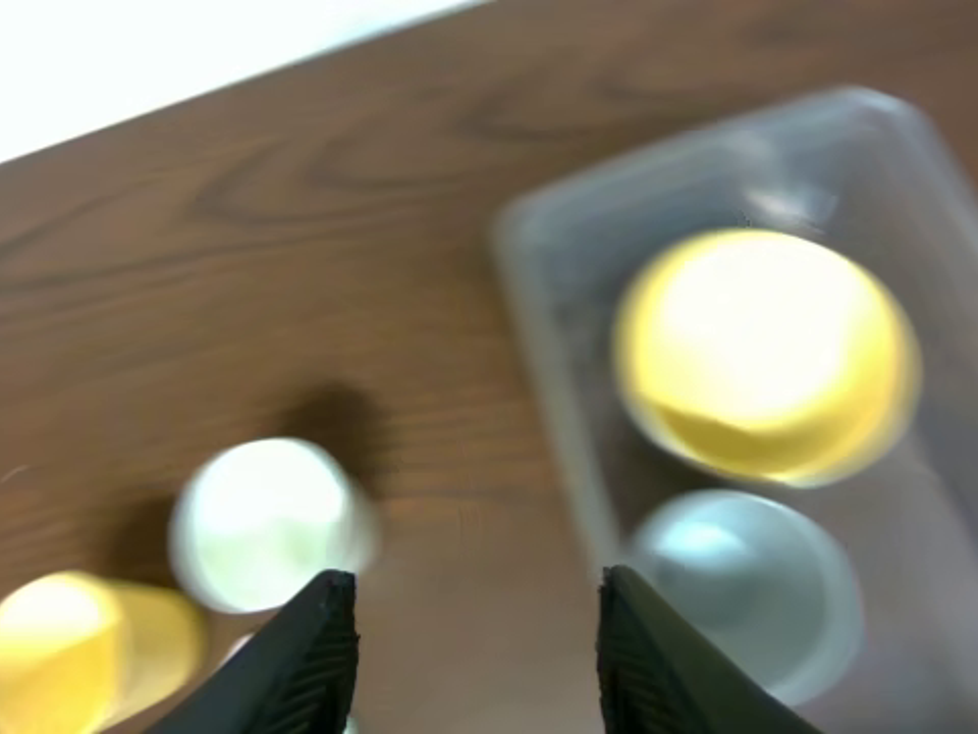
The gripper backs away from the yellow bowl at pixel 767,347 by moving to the left.
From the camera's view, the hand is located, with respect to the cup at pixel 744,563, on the left.
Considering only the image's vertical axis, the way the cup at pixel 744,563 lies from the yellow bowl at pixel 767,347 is down.
